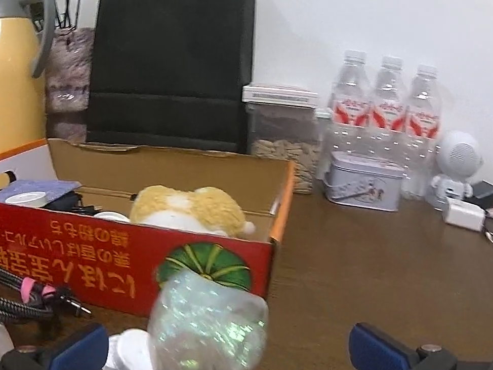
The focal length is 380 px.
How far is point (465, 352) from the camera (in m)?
0.231
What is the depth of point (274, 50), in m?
0.585
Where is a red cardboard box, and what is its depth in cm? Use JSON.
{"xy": [100, 270], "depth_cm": 24.0}
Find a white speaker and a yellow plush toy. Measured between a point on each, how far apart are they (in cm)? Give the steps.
White speaker: at (457, 171), depth ≈ 53.5 cm
Yellow plush toy: at (189, 207), depth ≈ 30.8 cm
Difference in the image plane ≈ 41.3 cm
Depth difference = 53.5 − 30.8 = 22.7 cm
Total distance = √(difference in the image plane² + depth difference²) = √(41.3² + 22.7²) = 47.1 cm
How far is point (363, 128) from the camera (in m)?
0.556
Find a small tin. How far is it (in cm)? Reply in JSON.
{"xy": [363, 184], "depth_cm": 50.3}
